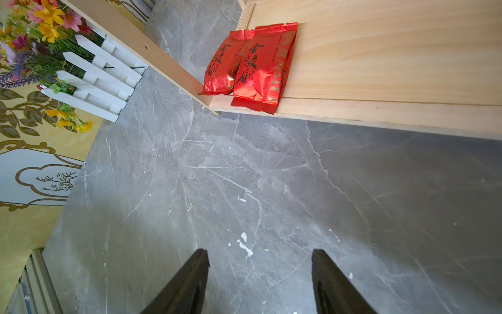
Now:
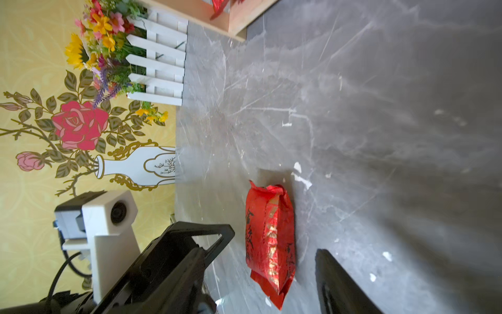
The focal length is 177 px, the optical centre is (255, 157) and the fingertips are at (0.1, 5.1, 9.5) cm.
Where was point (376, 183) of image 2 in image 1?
[296, 263]
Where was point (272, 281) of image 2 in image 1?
out of view
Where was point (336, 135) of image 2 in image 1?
[276, 222]
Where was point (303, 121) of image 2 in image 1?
[255, 202]
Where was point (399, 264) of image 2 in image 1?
out of view
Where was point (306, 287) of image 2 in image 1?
out of view
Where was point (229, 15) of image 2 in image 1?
[212, 97]
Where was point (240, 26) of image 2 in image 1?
[220, 109]
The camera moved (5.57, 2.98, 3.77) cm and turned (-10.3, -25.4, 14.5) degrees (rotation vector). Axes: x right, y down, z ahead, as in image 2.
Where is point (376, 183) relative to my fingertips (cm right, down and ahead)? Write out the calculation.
Same point in image 1: (296, 263)
Lens distortion: small
Without the rotation = (296, 263) rotated by (10.3, 25.4, -14.5) degrees = (414, 219)
Shift in x = 414 - 376 = 38 px
Pixels from centre = 414 - 255 = 159 px
Depth = (focal length * move right - pixels from centre * move ahead) / shift = (177 * 5.57 - 159 * 3.77) / 38 = (985.89 - 599.43) / 38 = 386.46 / 38 = 10.2 cm
Right of the camera = (x - centre x) * depth / focal length = (376 - 255) * 10.2 / 177 = 7.0 cm
Down from the camera = (y - centre y) * depth / focal length = (183 - 157) * 10.2 / 177 = 1.5 cm
Offset = (right, down, depth) - fingertips = (7.0, 1.5, 10.2) - (0.1, 5.1, 9.5) = (6.9, -3.6, 0.7) cm
Between the fingers? no
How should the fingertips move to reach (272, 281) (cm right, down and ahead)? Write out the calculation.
Same point in image 1: out of view, so can't triangulate
Depth: about 14.8 cm
Right of the camera: about 1.4 cm
Down from the camera: about 9.7 cm
Offset = (right, down, depth) - fingertips = (1.4, 9.7, 14.8) - (0.1, 5.1, 9.5) = (1.3, 4.6, 5.3) cm
Between the fingers? no
